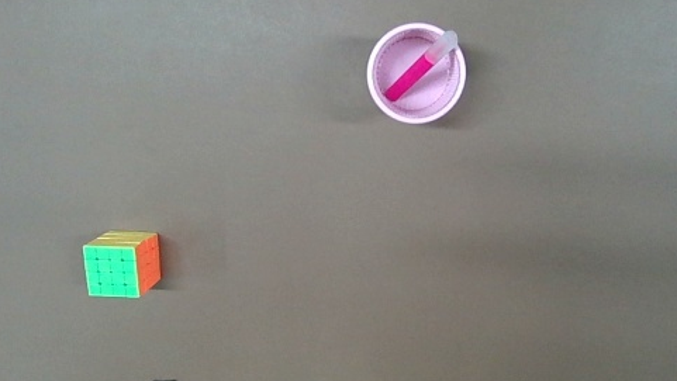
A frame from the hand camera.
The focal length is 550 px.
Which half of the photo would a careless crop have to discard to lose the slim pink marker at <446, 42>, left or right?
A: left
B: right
B
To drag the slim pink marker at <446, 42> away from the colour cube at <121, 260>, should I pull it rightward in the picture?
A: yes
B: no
A
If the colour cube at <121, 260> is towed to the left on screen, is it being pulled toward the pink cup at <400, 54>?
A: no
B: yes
A
